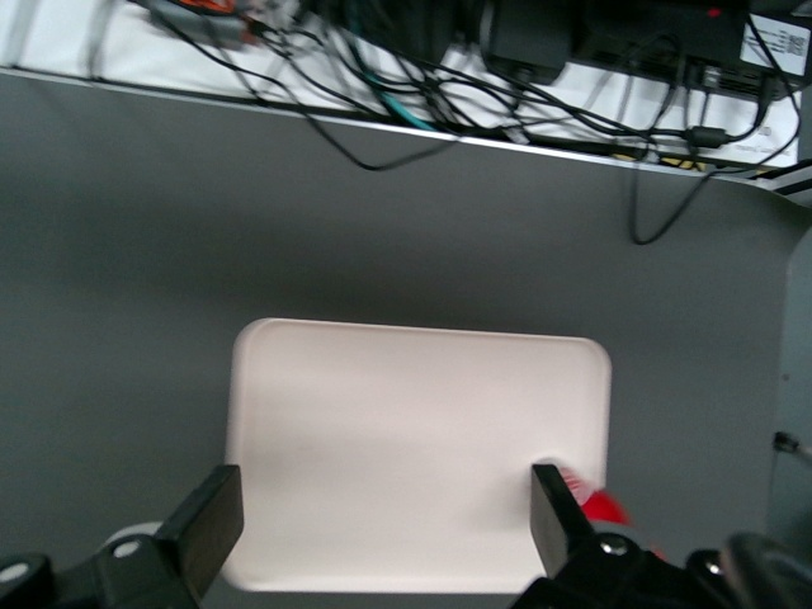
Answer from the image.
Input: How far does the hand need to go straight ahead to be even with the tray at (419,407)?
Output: 31.8cm
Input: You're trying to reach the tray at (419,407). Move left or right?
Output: right
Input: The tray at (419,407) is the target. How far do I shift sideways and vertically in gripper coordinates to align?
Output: 1.5cm to the right, then 8.9cm down
